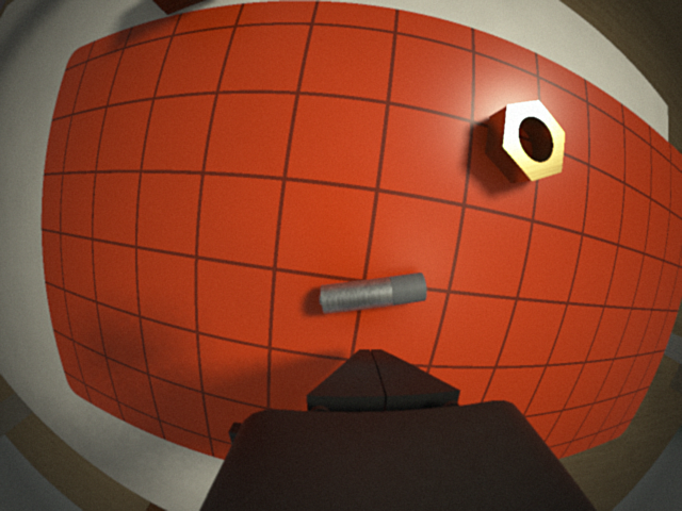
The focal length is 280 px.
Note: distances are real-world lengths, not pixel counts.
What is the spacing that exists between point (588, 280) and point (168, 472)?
0.38 m

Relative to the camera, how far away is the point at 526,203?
0.13 metres

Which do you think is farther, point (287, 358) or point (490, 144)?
point (287, 358)

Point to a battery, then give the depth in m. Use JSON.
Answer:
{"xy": [373, 293], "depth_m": 0.129}

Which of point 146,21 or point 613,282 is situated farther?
point 613,282

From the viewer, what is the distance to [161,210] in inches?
5.45

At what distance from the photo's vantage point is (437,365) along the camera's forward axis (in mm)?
150

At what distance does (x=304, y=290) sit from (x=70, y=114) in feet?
0.74

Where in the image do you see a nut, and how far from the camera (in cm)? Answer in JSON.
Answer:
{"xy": [539, 138], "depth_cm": 11.9}

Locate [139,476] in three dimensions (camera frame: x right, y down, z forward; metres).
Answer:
(-0.220, 0.241, 0.186)

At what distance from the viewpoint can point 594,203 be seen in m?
0.13

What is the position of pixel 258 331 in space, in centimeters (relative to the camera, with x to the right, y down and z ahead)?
(-4.6, 4.2, 14.9)

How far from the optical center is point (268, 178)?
0.443 ft

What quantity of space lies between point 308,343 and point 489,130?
0.493ft

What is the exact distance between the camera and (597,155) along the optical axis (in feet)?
0.41

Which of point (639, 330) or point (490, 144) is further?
point (639, 330)

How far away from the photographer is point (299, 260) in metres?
0.14

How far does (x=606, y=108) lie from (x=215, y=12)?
0.27 m

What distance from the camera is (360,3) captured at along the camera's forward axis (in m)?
0.12
